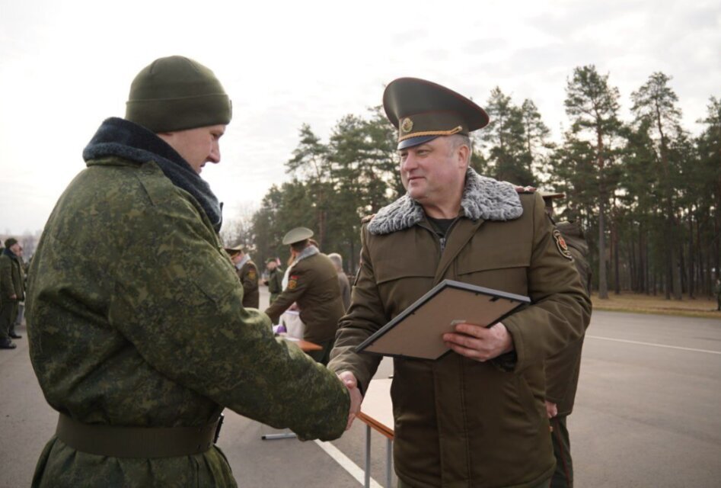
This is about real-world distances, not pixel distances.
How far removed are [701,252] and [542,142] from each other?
22.0m

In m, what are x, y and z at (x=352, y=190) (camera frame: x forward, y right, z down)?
(43.31, -0.66, -4.24)

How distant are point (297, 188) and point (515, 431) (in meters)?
52.5

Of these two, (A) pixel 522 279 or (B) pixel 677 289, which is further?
(B) pixel 677 289

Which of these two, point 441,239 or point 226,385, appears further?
point 441,239

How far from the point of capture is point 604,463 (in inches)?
202

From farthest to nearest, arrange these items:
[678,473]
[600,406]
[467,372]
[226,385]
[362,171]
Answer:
[362,171] > [600,406] > [678,473] > [467,372] > [226,385]

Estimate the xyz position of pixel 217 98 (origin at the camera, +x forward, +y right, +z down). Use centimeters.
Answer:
(184, -48, -49)

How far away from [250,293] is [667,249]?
45703mm

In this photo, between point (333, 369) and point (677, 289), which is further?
point (677, 289)

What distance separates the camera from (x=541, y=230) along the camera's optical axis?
2359 millimetres

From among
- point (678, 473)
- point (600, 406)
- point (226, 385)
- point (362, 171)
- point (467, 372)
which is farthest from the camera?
point (362, 171)

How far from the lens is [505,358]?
2.10 metres

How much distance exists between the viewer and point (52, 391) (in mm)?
1548

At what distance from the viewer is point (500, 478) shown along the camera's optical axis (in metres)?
2.17

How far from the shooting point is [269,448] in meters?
5.80

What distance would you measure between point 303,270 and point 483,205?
16.6 feet

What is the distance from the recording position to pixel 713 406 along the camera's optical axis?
276 inches

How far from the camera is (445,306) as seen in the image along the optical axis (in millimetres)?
1767

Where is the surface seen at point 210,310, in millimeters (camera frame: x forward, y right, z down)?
(1494, -409, 182)

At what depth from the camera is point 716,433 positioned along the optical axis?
233 inches

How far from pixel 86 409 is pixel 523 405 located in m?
1.62

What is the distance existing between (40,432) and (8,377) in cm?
394
